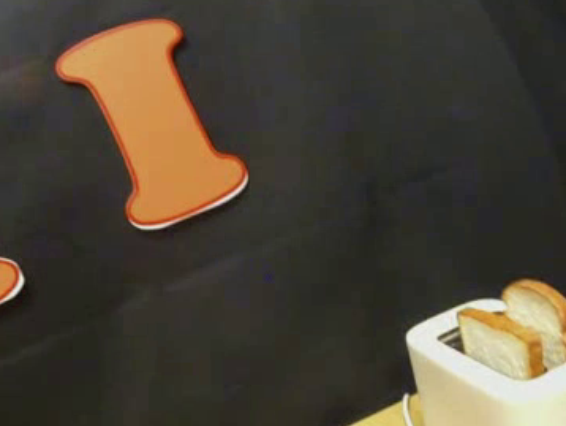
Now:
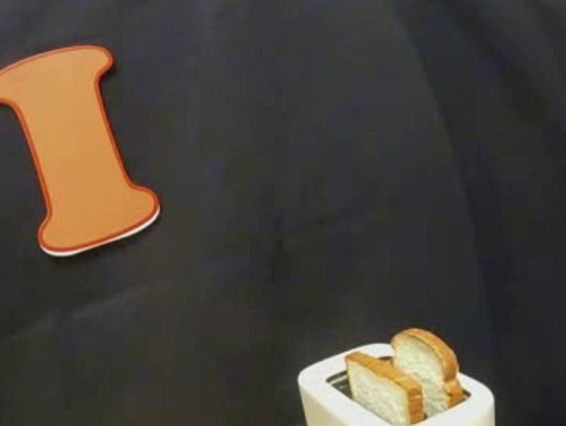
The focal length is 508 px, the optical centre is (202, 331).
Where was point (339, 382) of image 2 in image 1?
[451, 339]
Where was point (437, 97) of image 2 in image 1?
[507, 50]
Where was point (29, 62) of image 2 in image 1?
[96, 40]
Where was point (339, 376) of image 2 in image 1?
[450, 333]
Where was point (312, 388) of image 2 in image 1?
[422, 347]
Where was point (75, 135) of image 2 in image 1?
[153, 108]
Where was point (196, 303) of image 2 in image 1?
[295, 270]
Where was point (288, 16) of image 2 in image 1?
out of view
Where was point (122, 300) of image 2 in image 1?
[219, 271]
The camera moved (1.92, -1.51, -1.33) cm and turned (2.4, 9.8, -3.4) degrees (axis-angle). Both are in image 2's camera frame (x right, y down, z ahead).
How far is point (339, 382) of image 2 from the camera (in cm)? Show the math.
Same point in image 1: (451, 339)
Lens distortion: too large to triangulate
Depth by eye: about 46.9 cm
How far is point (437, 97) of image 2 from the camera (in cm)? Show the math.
Same point in image 1: (507, 50)
Lens distortion: too large to triangulate
Depth by eye: about 66.9 cm
